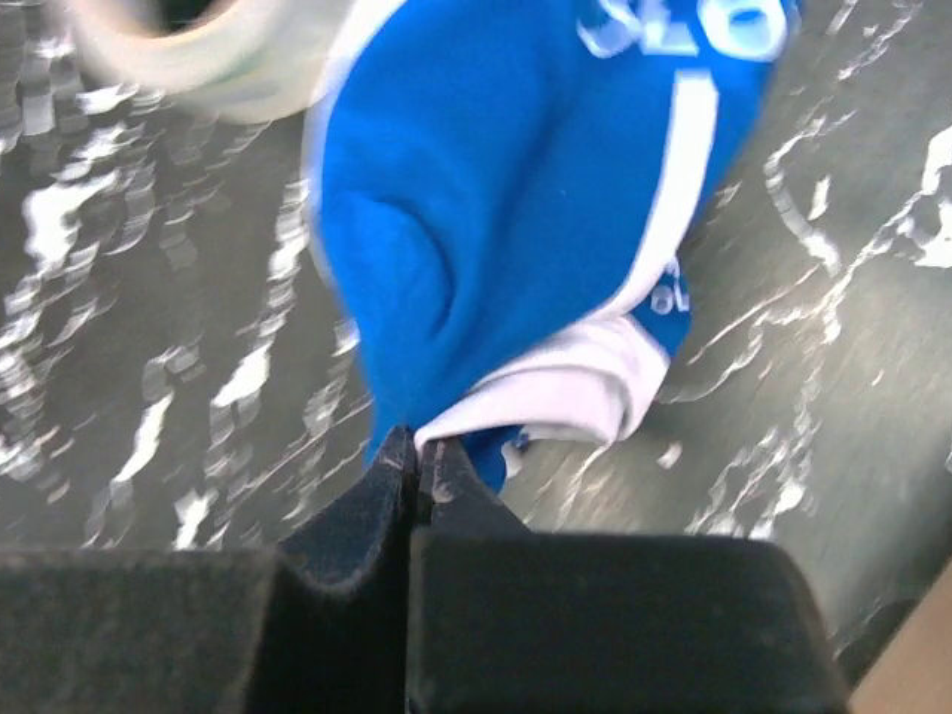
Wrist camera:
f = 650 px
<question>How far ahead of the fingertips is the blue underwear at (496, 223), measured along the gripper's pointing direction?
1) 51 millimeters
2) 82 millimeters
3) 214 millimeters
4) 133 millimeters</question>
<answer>1) 51 millimeters</answer>
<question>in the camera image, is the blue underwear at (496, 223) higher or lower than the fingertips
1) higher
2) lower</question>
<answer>1) higher</answer>
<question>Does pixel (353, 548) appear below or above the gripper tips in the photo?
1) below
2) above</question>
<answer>1) below</answer>
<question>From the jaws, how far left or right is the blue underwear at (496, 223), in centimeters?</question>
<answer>right 1.8 centimeters</answer>
